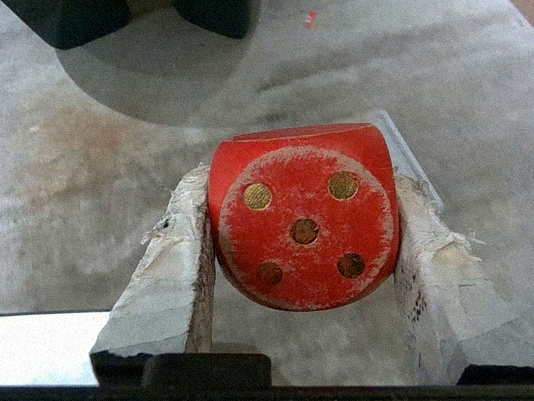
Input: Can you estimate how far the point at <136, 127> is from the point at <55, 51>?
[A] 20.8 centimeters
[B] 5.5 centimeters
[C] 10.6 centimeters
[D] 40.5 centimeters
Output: [D] 40.5 centimeters
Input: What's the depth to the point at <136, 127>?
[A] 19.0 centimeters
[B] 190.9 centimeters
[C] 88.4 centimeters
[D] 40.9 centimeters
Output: [C] 88.4 centimeters
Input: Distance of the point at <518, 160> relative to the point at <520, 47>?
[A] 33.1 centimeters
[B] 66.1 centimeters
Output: [A] 33.1 centimeters
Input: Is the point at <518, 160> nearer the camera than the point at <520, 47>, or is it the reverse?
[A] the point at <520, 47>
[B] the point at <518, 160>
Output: [B] the point at <518, 160>
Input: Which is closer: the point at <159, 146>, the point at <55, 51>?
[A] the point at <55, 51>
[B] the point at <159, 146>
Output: [B] the point at <159, 146>
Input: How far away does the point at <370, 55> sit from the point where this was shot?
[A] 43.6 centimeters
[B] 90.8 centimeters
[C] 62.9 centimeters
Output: [B] 90.8 centimeters
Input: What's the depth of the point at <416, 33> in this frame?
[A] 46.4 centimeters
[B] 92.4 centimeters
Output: [B] 92.4 centimeters
